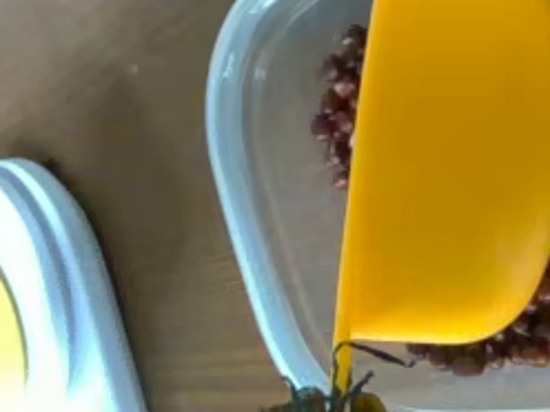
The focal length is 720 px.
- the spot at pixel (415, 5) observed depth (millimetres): 110
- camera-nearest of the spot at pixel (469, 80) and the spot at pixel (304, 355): spot at pixel (469, 80)
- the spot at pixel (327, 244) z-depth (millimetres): 190
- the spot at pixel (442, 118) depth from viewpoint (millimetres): 108
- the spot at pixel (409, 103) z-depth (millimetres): 108
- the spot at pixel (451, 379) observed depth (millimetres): 171
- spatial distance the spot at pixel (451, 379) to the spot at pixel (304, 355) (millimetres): 36
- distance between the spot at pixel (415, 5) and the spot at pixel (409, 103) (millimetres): 16
